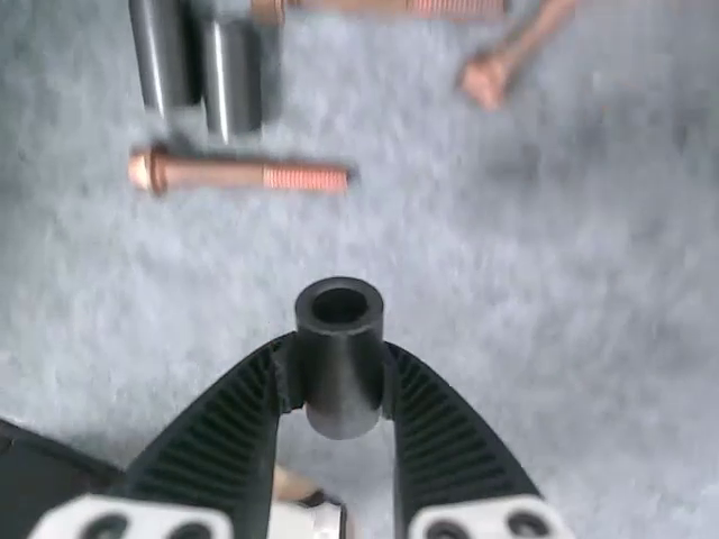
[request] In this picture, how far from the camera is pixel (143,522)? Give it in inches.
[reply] It's roughly 2.9 in from the lens.
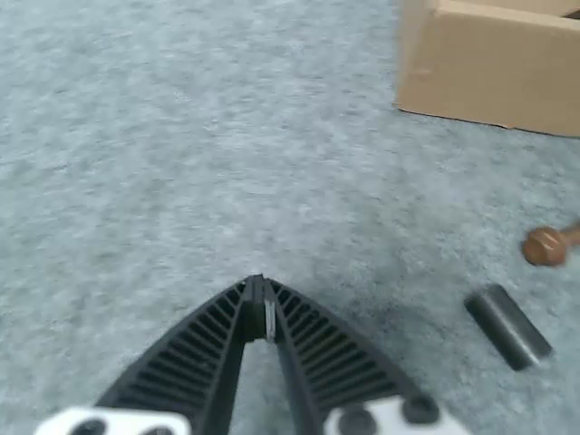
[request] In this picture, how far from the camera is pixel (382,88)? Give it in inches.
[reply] It's roughly 10.3 in from the lens.
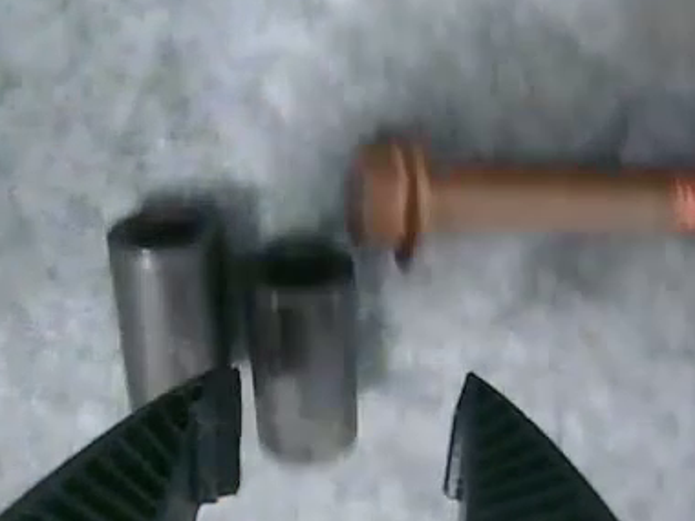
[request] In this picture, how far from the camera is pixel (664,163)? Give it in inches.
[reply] It's roughly 5.3 in from the lens.
